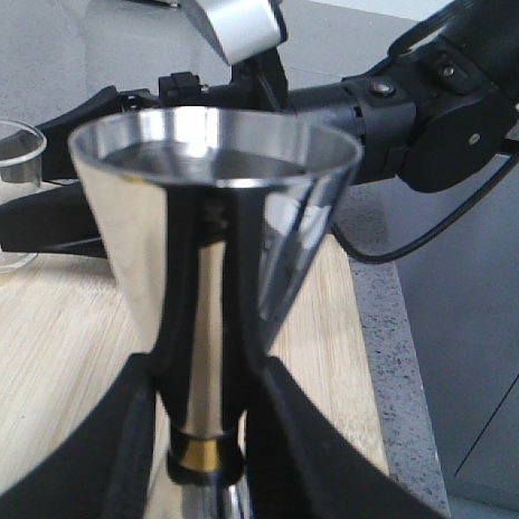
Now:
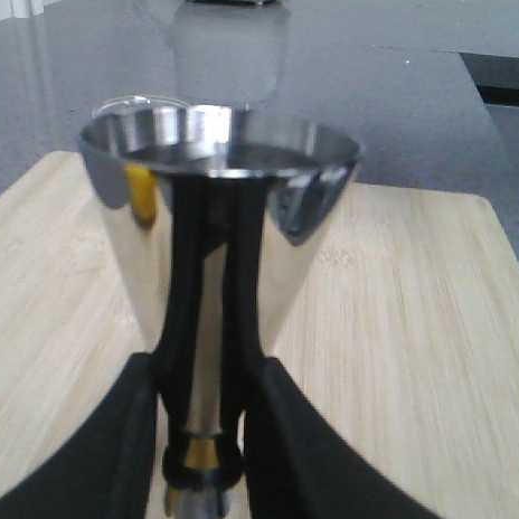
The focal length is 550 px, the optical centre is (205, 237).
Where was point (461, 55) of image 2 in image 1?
hidden
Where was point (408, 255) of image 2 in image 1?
hidden
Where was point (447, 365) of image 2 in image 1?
hidden
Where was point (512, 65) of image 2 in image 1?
hidden
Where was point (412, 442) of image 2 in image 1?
hidden
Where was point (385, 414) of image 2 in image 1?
hidden
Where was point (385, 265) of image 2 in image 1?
hidden
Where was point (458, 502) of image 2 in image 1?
out of view
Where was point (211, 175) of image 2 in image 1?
moved
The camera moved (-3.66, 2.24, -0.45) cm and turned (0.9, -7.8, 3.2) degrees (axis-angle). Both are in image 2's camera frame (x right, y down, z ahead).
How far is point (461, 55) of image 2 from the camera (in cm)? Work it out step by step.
Same point in image 1: hidden, so can't triangulate
Depth by eye ~ 70.3 cm
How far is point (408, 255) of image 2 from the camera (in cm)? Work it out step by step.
Same point in image 1: hidden, so can't triangulate
Depth by eye ~ 27.4 cm
